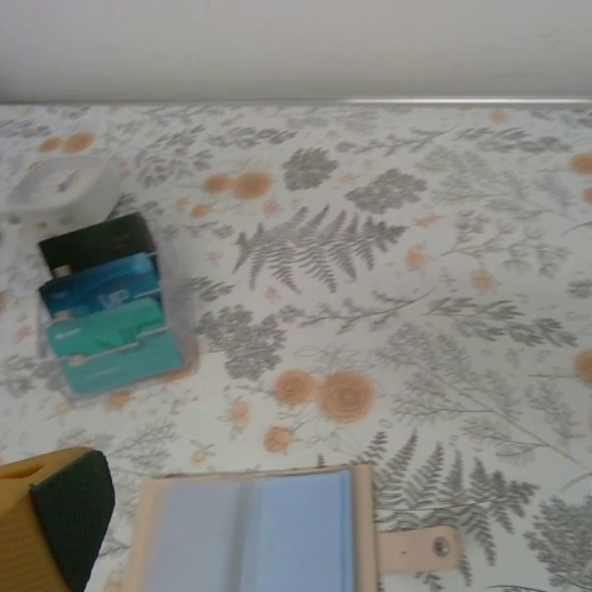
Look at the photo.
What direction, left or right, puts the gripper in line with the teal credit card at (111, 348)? left
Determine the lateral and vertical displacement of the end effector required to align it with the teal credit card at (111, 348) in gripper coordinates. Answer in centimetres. 18.5 centimetres to the left, 13.0 centimetres down
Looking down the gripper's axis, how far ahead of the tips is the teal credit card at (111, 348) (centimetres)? 24.7 centimetres
